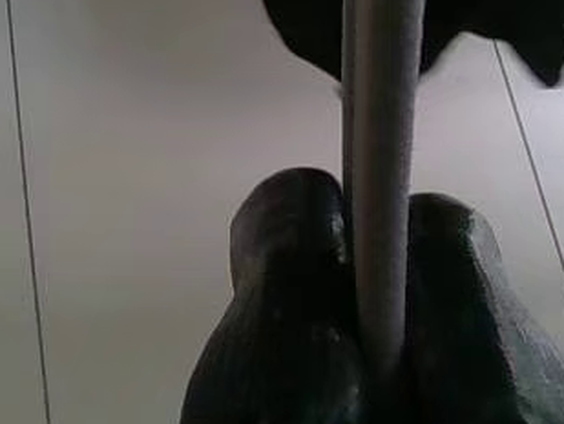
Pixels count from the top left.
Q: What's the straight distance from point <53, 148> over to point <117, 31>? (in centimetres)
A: approximately 16.3cm
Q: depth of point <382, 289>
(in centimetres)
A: approximately 6.6cm
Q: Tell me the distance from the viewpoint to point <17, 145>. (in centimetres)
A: approximately 87.0cm
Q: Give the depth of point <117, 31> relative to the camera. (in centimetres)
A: approximately 89.6cm
